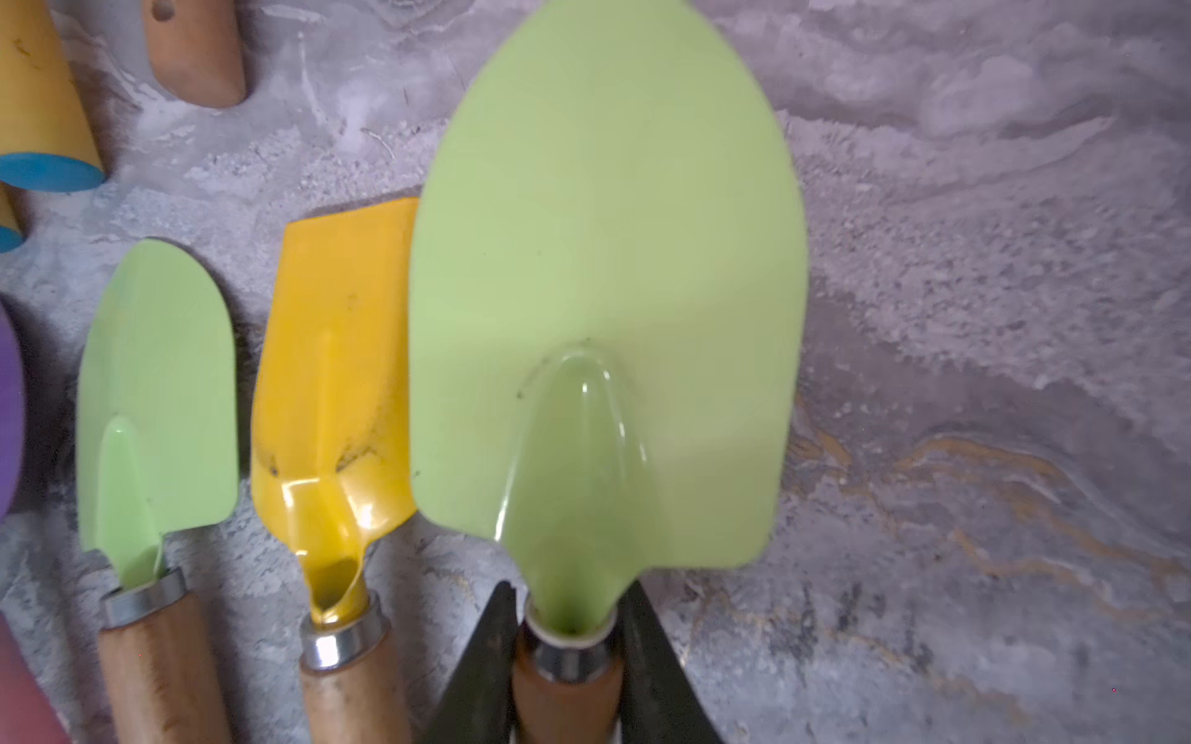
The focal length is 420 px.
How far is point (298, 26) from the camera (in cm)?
13.7
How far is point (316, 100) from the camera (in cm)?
13.6
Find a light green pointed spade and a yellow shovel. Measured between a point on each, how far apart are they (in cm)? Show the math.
Light green pointed spade: pixel (159, 482), depth ≈ 13.0 cm
Yellow shovel: pixel (332, 500), depth ≈ 10.3 cm
Gap across the image ≈ 7.0 cm
Depth gap = 13.0 - 10.3 = 2.7 cm
Straight-line distance = √(gap across the image² + depth gap²) = √(7.0² + 2.7²) = 7.5 cm
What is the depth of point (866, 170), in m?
0.104
